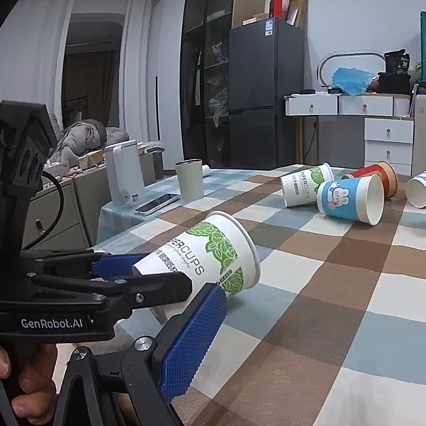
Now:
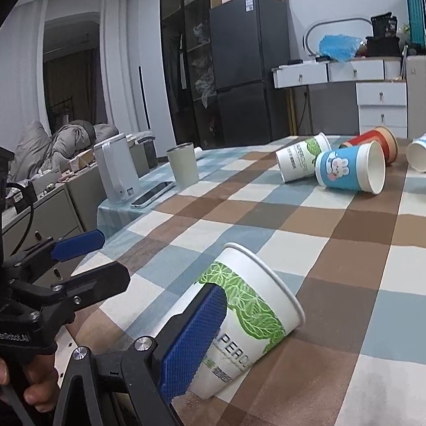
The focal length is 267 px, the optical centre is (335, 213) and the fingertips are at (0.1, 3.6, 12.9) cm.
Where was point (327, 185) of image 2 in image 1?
[327, 213]
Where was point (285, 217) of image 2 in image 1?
[284, 239]
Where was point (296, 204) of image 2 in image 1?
[296, 228]
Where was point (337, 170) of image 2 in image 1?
[338, 200]
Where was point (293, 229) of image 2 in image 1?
[290, 251]
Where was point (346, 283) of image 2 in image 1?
[335, 302]
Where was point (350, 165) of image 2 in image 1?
[350, 195]
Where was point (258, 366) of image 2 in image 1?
[244, 368]
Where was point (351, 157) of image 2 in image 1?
[352, 188]
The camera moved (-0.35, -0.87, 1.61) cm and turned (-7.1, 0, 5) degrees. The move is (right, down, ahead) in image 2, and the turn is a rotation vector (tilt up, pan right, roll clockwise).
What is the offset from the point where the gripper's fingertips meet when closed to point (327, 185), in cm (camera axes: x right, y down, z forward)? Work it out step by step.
Same point in image 1: (327, 213)
Lens distortion: small
With the camera's turn undone = (327, 213) rotated by (7.1, 0, -5) degrees = (326, 180)
Shift in y = 180 − 185 = -5 px, too small to triangulate
Depth by eye ≈ 38.7 cm
Right of the camera ≈ -1.1 cm
Down from the camera ≈ -4.2 cm
From the fingertips = (right, down, depth) − fingertips = (-1.1, -4.2, 38.7) − (0.1, 3.6, 12.9) = (-1.2, -7.8, 25.8) cm
If I closed now, would that point be between the fingertips? no
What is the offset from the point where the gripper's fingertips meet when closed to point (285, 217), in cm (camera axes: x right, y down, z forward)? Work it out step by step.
Same point in image 1: (284, 239)
Lens distortion: small
With the camera's turn undone = (284, 239) rotated by (7.1, 0, -5) degrees = (285, 210)
Shift in y = 210 − 217 = -7 px, too small to triangulate
Depth by eye ≈ 33.3 cm
Right of the camera = (x − centre x) × depth / focal length = (285 − 335) × 33.3 / 267 = -6.2 cm
Down from the camera = (y − centre y) × depth / focal length = (217 − 213) × 33.3 / 267 = 0.5 cm
From the fingertips = (right, down, depth) − fingertips = (-6.2, 0.5, 33.3) − (0.1, 3.6, 12.9) = (-6.3, -3.1, 20.4) cm
If I closed now, would that point be between the fingertips? no
